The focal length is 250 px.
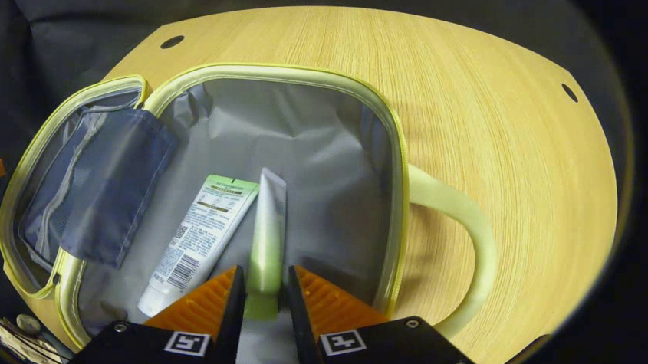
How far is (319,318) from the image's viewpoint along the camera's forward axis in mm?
92

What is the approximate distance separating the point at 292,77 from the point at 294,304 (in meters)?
0.175

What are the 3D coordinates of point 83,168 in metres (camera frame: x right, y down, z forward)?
(-0.265, -0.012, 0.176)

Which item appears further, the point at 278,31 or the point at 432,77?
the point at 278,31

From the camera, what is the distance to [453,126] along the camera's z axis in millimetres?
233

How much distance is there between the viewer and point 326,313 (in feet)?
0.315

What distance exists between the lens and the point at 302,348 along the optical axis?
2.73 inches

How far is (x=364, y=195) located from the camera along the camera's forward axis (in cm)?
18.9

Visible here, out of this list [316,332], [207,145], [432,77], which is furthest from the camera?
[432,77]

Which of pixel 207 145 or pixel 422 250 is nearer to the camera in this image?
pixel 422 250

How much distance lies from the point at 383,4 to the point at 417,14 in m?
0.071

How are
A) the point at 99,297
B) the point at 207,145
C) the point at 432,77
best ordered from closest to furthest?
1. the point at 99,297
2. the point at 207,145
3. the point at 432,77

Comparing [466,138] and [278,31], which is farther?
[278,31]

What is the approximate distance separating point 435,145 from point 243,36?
0.343m

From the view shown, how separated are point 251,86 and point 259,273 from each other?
0.168 meters

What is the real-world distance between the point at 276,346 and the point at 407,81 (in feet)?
1.049

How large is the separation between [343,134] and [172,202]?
0.165 metres

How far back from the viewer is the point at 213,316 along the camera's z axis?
0.082 metres

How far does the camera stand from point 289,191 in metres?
0.195

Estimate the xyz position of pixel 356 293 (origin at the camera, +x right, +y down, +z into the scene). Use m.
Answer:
(0.028, 0.088, 0.157)

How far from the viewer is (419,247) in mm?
176

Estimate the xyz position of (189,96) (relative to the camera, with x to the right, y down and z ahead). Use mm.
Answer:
(-124, -92, 193)

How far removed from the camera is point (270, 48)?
0.298m
